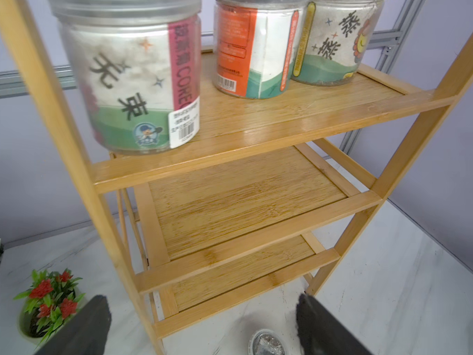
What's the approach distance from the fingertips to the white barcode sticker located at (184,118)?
Estimated 9.0 centimetres.
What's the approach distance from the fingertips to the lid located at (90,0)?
Estimated 6.3 centimetres.
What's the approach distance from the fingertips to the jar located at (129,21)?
Estimated 6.5 centimetres.
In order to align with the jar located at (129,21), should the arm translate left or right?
Looks like left.
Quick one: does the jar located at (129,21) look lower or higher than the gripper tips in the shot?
In the shot, the jar located at (129,21) appears higher than the gripper tips.
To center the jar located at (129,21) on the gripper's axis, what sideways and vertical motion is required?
To center the jar located at (129,21) on the tool axis, the gripper moves 3.5 centimetres to the left and 9.9 centimetres up.
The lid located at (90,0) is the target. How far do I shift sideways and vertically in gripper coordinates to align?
To line the gripper up with the lid located at (90,0) in its own frame, it should move 5.1 centimetres to the left and 10.7 centimetres up.
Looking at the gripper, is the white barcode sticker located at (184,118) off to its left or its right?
It's left for the white barcode sticker located at (184,118).
